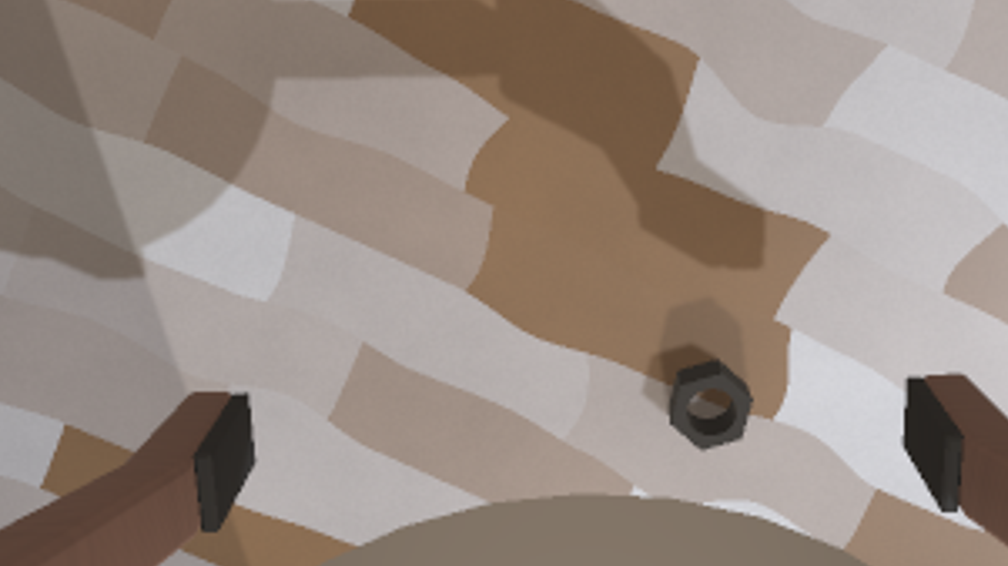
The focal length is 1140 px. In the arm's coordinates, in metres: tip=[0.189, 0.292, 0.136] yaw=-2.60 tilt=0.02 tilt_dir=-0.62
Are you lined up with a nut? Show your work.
Nut: pixel (718, 427)
Going straight down, the gripper lands at: (580, 326)
Error right in the picture ≈ 0.023 m
Error up in the picture ≈ -0.018 m
Picture right, in the arm's axes = (cos(yaw), sin(yaw)) = (cos(-2.60), sin(-2.60)) = (-0.857, -0.516)
Picture up, in the arm's axes = (-sin(yaw), cos(yaw)) = (0.516, -0.857)
Move = error right · picture right + error up · picture up = 0.023 · (-0.857, -0.516) + (-0.018) · (0.516, -0.857) = (-0.029, 0.004) m
Target = tip + move = (0.189, 0.292) + (-0.029, 0.004) = (0.160, 0.296) m
Length of the move = √((-0.029)² + 0.004²) = 0.029 m
Lined up (within 0.02 m)? 0.029 ≥ 0.02, so no
